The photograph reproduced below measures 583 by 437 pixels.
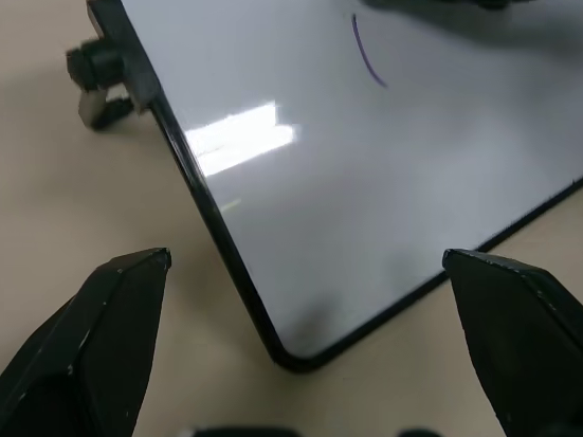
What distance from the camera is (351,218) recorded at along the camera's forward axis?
148 millimetres

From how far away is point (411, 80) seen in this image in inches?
6.40

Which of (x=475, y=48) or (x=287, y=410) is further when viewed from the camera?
(x=475, y=48)

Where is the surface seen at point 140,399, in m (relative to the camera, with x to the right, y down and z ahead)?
(-0.030, 0.036, 0.080)

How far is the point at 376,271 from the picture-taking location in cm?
14.9

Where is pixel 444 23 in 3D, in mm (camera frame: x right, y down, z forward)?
(62, -79, 171)

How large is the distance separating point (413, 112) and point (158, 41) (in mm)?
95

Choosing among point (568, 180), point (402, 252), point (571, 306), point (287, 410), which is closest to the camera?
point (571, 306)

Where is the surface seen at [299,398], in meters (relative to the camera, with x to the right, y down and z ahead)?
(0.003, 0.058, 0.133)

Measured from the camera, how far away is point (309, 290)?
5.47 inches

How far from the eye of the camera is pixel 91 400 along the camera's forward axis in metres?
0.060

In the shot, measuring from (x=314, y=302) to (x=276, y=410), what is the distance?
0.118 feet

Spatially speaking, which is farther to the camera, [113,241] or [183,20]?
[113,241]

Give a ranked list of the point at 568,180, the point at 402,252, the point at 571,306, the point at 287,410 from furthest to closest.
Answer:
the point at 568,180 > the point at 402,252 > the point at 287,410 > the point at 571,306

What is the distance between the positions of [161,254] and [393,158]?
0.094m

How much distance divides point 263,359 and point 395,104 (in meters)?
0.104

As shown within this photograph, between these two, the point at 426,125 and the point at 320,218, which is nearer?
the point at 320,218

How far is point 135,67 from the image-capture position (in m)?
0.122

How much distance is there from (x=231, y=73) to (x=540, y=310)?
0.109 metres

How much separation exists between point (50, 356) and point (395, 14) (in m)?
0.162

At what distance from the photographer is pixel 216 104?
13.3cm

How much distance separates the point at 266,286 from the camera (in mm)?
133

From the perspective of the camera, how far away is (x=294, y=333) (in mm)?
136
